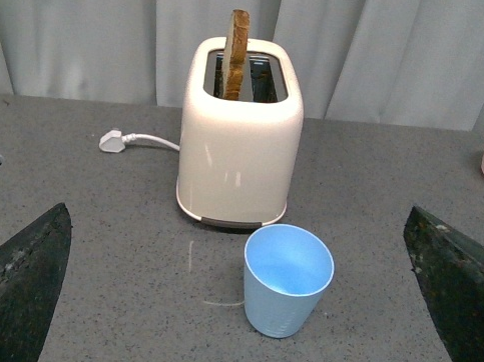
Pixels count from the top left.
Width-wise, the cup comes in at 73 millimetres.
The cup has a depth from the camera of 388 millimetres.
